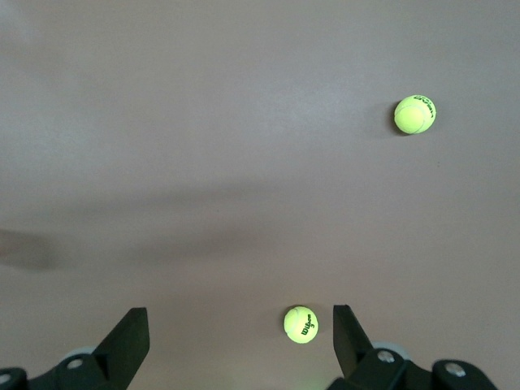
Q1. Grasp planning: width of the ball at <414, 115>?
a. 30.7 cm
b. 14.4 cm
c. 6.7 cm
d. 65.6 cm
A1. c

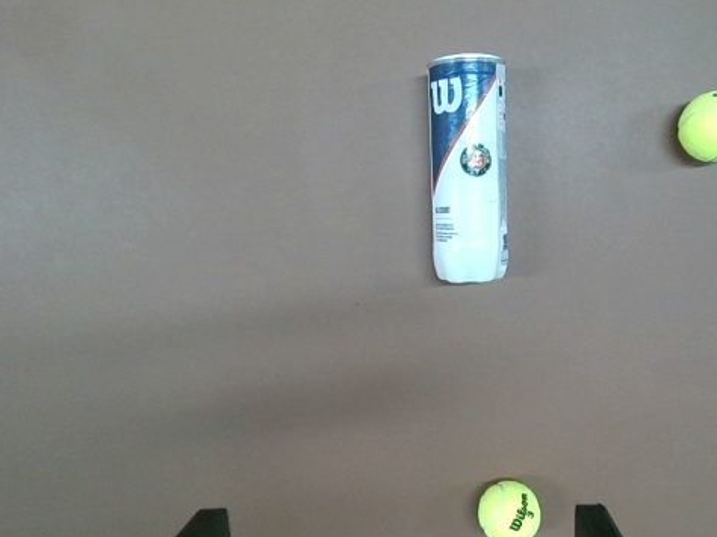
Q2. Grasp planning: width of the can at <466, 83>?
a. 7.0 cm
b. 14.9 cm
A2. a

